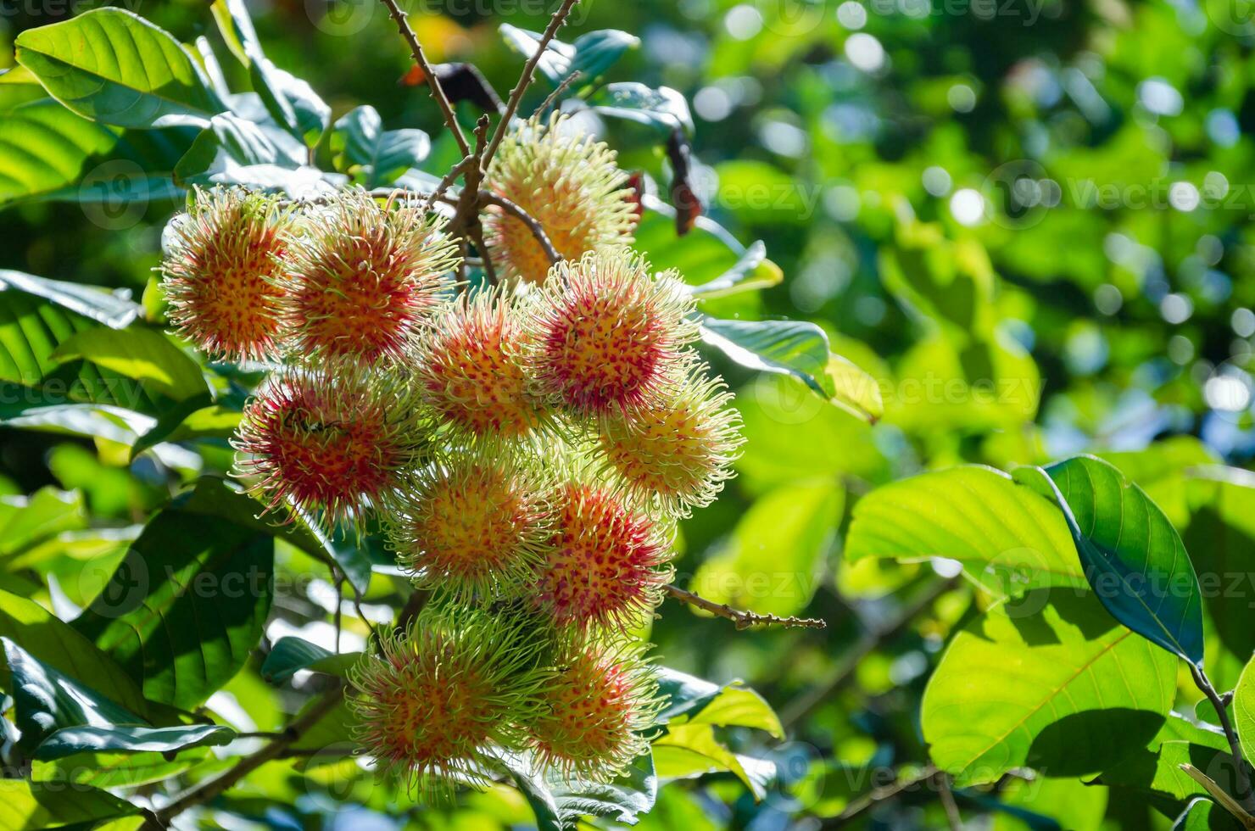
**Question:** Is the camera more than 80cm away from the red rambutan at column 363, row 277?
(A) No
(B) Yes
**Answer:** (A) No

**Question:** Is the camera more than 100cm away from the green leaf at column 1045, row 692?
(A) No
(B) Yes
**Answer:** (A) No

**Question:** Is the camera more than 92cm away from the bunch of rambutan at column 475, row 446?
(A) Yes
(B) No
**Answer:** (B) No

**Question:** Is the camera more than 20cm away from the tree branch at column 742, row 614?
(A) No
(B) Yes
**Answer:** (B) Yes

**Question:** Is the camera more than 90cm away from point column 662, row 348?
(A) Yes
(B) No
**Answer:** (B) No

